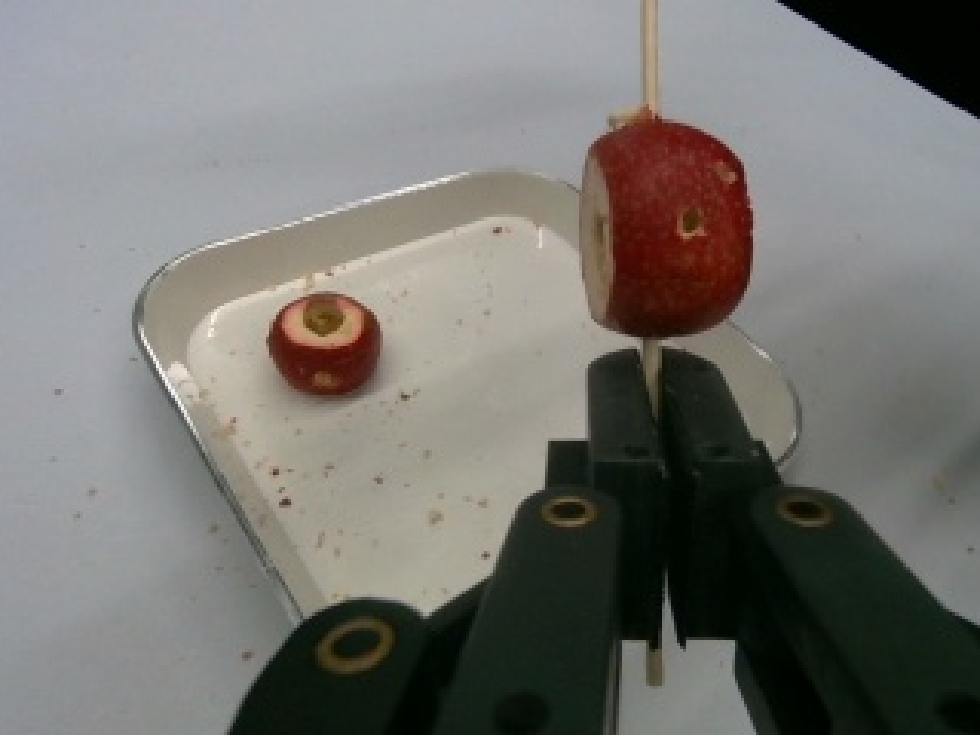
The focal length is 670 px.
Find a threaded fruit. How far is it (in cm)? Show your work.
Pixel: (666, 228)
Edge pixels: (666, 120), (666, 335)
Span in pixels = 335 − 120 = 215 px
Real span ≈ 2.5 cm
Distance from the camera = focal length × real span ÷ span in pixels = 670 × 2.5 ÷ 215 = 7.8 cm
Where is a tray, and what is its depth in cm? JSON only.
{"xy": [173, 289], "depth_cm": 18.5}
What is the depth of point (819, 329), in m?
0.255
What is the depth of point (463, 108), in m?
0.309
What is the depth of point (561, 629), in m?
0.053
